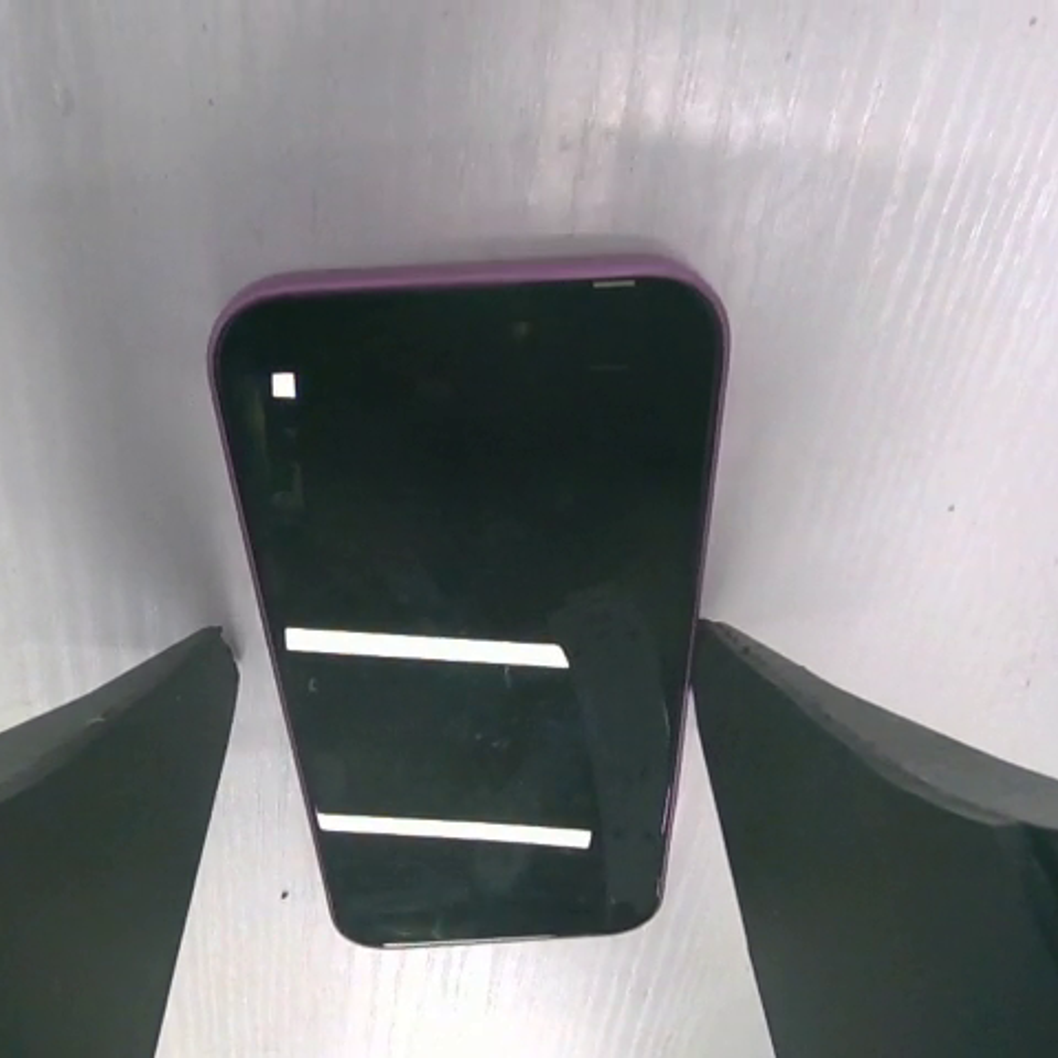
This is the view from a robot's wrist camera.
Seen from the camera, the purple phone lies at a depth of 4.9 in.
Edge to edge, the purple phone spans 2.7 in.
